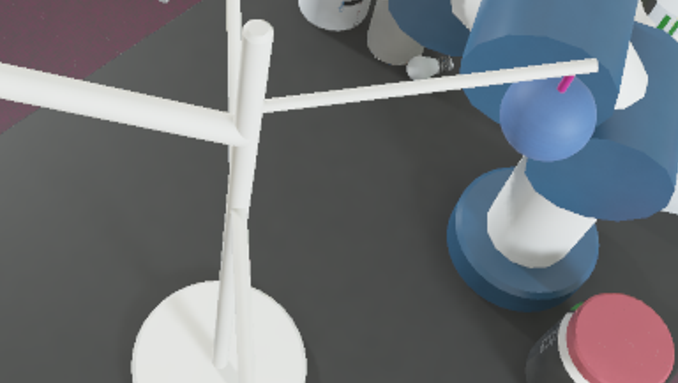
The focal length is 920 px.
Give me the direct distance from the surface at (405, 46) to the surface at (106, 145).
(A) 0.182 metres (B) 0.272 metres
(B) 0.272 metres
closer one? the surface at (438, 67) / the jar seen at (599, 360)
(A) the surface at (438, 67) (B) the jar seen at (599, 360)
(B) the jar seen at (599, 360)
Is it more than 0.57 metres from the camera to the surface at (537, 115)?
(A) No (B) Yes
(A) No
